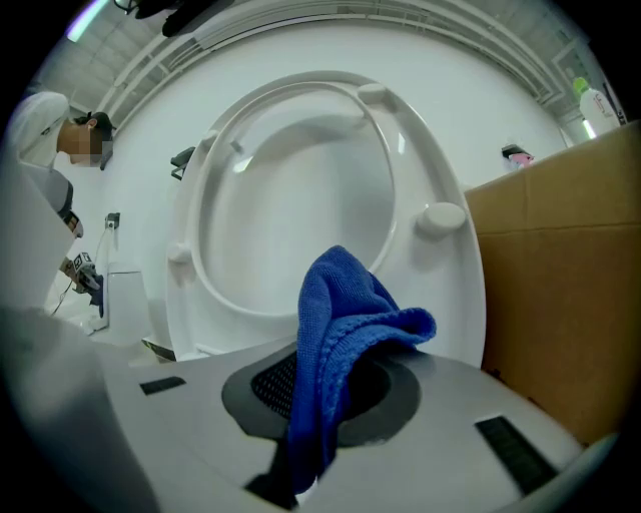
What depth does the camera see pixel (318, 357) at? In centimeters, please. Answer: 7.5
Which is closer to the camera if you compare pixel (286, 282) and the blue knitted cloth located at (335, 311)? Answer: blue knitted cloth located at (335, 311)
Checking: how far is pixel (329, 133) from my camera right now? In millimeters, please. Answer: 214
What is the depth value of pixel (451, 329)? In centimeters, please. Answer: 12.5
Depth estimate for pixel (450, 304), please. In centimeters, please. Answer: 13.1
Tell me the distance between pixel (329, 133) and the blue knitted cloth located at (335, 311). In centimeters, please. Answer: 27.5
